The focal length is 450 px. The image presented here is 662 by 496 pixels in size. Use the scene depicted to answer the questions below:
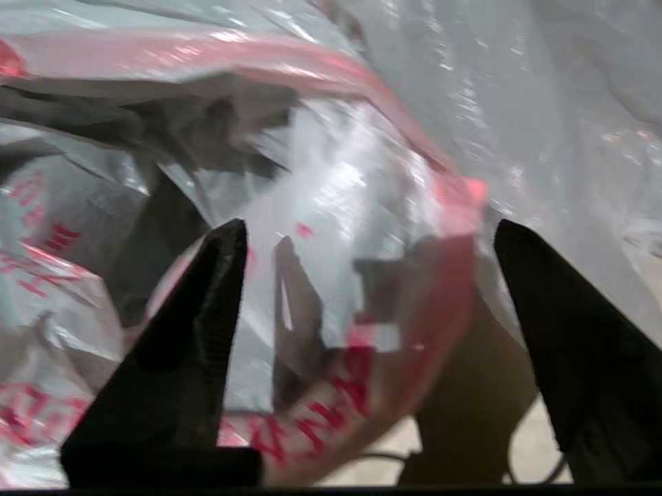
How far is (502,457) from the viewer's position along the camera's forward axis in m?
0.377

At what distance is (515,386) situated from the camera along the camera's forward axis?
1.264ft

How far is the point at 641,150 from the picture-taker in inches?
12.31

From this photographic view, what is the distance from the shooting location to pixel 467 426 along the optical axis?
1.265 ft

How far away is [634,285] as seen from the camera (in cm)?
27.5

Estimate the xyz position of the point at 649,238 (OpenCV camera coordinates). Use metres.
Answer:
(0.244, -0.007, 0.334)

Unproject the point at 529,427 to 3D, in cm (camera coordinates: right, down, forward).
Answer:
(17.2, 15.6, 38.1)

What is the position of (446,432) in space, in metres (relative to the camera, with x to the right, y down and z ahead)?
(0.101, 0.162, 0.385)

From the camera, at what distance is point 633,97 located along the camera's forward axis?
0.988 feet

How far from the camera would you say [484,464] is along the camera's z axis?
14.82 inches

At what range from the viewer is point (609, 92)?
1.014 feet

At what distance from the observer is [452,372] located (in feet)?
1.291
